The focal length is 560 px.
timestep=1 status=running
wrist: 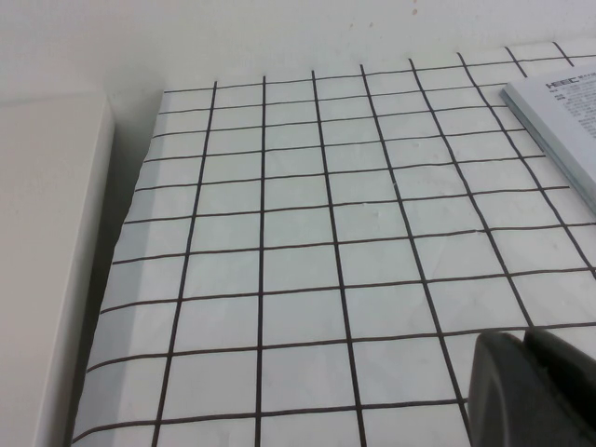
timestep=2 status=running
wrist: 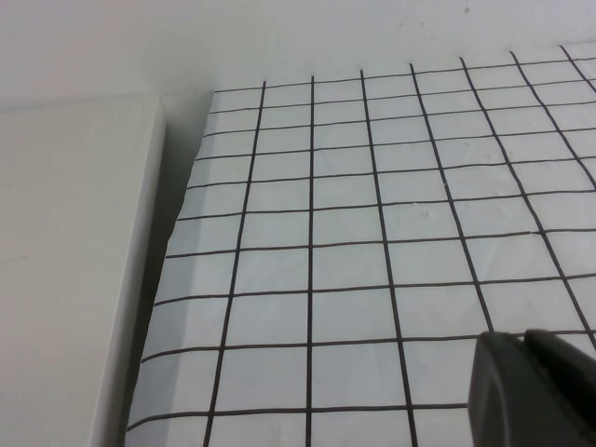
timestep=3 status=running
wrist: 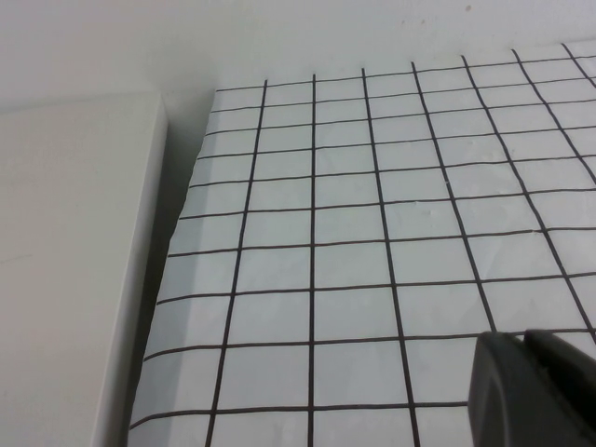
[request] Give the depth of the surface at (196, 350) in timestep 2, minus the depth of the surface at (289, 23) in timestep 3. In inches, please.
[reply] -8.8 inches
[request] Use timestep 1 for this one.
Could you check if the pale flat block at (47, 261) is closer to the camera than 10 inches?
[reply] No
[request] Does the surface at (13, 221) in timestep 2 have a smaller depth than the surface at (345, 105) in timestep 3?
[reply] Yes
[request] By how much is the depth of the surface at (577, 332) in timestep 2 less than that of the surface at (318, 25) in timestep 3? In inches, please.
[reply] 9.6 inches
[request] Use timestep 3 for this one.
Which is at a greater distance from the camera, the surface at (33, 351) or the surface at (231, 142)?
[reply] The surface at (231, 142)
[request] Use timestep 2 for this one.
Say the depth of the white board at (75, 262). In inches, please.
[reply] 15.2 inches
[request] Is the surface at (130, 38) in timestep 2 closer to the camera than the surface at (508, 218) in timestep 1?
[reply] No
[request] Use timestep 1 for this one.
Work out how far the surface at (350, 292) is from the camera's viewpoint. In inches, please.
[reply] 12.9 inches
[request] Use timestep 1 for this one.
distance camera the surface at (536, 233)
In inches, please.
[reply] 14.0 inches
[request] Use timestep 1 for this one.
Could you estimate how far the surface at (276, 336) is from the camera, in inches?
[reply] 12.1 inches
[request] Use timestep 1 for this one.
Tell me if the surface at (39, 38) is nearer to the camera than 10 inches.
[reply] No
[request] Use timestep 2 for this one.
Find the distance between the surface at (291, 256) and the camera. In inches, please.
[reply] 14.2 inches
